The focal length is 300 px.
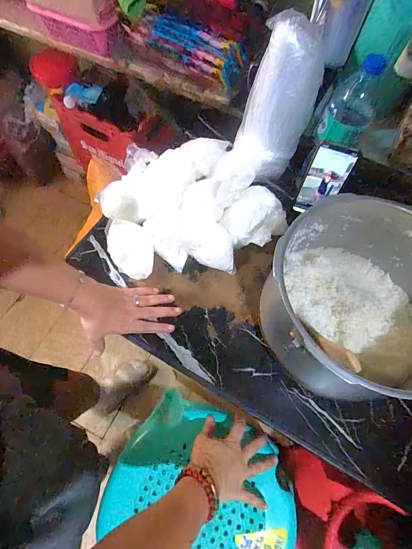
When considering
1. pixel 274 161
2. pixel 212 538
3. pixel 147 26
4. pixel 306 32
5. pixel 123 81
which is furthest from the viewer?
pixel 123 81

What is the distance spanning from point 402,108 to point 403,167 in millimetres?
107

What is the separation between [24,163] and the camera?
48.19 inches

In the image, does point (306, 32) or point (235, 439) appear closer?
point (306, 32)

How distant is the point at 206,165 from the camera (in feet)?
1.787

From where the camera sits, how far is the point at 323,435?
465 millimetres

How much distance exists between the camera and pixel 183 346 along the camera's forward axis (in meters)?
0.503

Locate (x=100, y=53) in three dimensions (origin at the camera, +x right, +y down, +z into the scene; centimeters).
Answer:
(-24.8, -52.0, 71.0)

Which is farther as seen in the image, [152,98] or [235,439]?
[152,98]

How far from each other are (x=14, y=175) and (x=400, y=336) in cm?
144.3

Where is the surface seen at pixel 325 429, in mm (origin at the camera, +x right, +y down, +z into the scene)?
(184, 239, 465)

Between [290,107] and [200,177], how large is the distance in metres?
0.186

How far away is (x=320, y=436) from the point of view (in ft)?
1.528

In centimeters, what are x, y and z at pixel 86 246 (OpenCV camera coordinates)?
(-23.0, -5.4, 58.2)

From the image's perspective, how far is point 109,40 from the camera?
2.216ft

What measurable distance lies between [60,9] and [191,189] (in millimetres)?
510

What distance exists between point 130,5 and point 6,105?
76.6cm

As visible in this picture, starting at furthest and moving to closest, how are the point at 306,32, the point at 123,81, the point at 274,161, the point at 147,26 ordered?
1. the point at 123,81
2. the point at 147,26
3. the point at 274,161
4. the point at 306,32

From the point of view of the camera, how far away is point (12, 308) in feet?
3.687

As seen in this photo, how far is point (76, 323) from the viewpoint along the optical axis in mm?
1139

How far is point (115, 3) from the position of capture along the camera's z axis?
0.612 meters

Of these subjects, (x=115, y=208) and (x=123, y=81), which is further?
(x=123, y=81)

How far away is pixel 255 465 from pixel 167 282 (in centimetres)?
33.7
